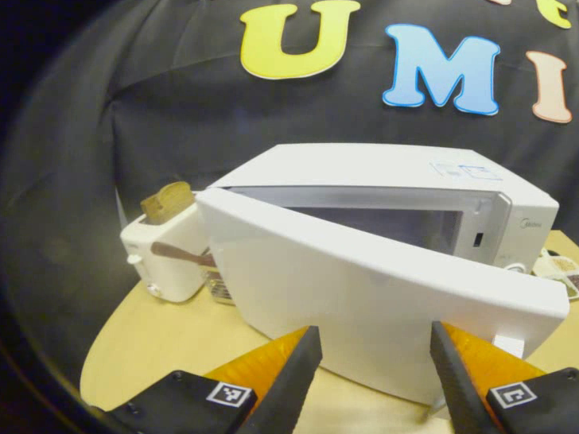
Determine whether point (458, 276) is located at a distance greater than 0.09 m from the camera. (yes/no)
Yes
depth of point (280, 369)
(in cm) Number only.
10.2
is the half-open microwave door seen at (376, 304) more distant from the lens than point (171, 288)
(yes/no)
No
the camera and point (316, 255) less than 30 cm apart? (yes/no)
Yes
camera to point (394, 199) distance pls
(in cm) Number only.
25.9
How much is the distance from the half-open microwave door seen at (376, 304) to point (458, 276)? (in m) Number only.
0.064
